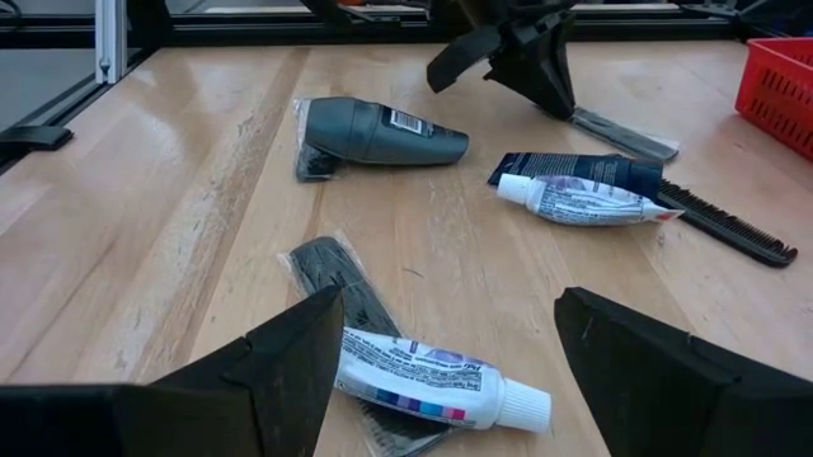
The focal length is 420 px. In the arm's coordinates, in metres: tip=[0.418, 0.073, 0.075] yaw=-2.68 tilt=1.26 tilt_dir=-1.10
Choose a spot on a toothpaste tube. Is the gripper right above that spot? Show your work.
Toothpaste tube: pixel (432, 377)
Where the gripper would land: (446, 416)
Gap right in the image ≈ -0.004 m
Gap up in the image ≈ 0.013 m
Image right, in the arm's axes = (cos(yaw), sin(yaw)) = (cos(-2.68), sin(-2.68)) = (-0.895, -0.445)
Image up, in the arm's axes = (-sin(yaw), cos(yaw)) = (0.445, -0.895)
Move = gap right × image right + gap up × image up = -0.004 × (-0.895, -0.445) + 0.013 × (0.445, -0.895) = (0.009, -0.010) m
New position = tip + move = (0.418, 0.073) + (0.009, -0.010) = (0.427, 0.063) m
Length of the move = √(0.009² + (-0.010)²) = 0.013 m
Lined up (within 0.02 m)? 0.013 < 0.02, so yes
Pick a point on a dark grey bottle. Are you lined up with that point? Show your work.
Dark grey bottle: pixel (375, 133)
Where the gripper would land: (446, 416)
Gap right in the image ≈ -0.035 m
Gap up in the image ≈ 0.178 m
Image right, in the arm's axes = (cos(yaw), sin(yaw)) = (cos(-2.68), sin(-2.68)) = (-0.895, -0.445)
Image up, in the arm's axes = (-sin(yaw), cos(yaw)) = (0.445, -0.895)
Move = gap right × image right + gap up × image up = -0.035 × (-0.895, -0.445) + 0.178 × (0.445, -0.895) = (0.111, -0.144) m
New position = tip + move = (0.418, 0.073) + (0.111, -0.144) = (0.529, -0.071) m
Length of the move = √(0.111² + (-0.144)²) = 0.182 m
Lined up (within 0.02 m)? 0.182 ≥ 0.02, so no
